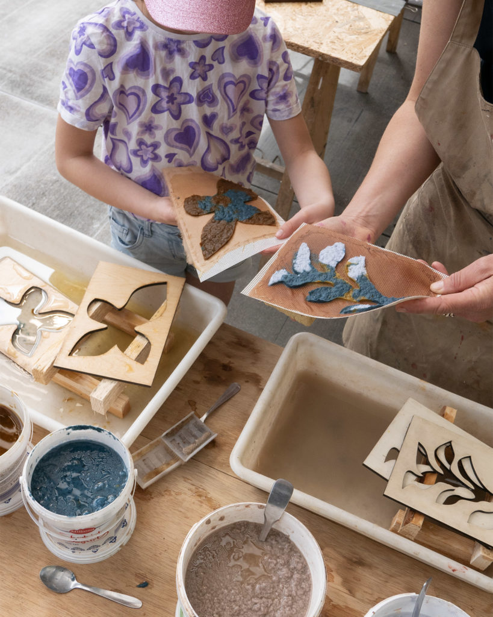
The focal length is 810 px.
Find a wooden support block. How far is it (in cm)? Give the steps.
Position in the image: (430, 480)
Edges: (407, 537), (451, 407)
Size in pixels = √((451 - 407)² + (537 - 407)²) = 137 px
Actual size ≈ 19.8 cm
Distance from the camera = focal length × actual size / size in pixels = 810 × 19.8 / 137 = 117.1 cm
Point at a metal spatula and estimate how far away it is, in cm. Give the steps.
Position in the image: (195, 429)
Edges: (173, 451), (239, 384)
Size in pixels = √((239 - 173)² + (451 - 384)²) = 94 px
Actual size ≈ 14.6 cm
Distance from the camera = focal length × actual size / size in pixels = 810 × 14.6 / 94 = 125.8 cm
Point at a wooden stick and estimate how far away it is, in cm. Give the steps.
Position in the image: (112, 385)
Edges: (96, 411), (167, 302)
Size in pixels = √((167 - 96)² + (411 - 302)²) = 130 px
Actual size ≈ 20.0 cm
Distance from the camera = focal length × actual size / size in pixels = 810 × 20.0 / 130 = 124.6 cm
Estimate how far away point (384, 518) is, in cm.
123.9
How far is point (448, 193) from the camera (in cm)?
147.5
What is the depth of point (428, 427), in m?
1.242
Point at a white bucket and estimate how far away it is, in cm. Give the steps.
Position in the image: (85, 526)
Edges: (70, 426), (93, 562)
Size in pixels = √((93 - 70)² + (562 - 426)²) = 138 px
Actual size ≈ 18.4 cm
Distance from the camera = focal length × actual size / size in pixels = 810 × 18.4 / 138 = 108.0 cm
